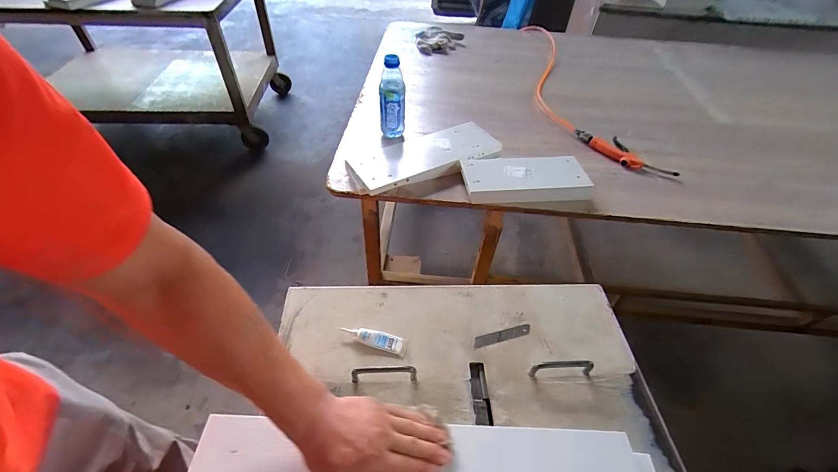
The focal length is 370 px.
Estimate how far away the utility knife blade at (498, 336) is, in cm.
60.5
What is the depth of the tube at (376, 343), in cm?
58.2
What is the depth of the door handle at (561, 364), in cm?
55.5
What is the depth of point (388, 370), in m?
0.53
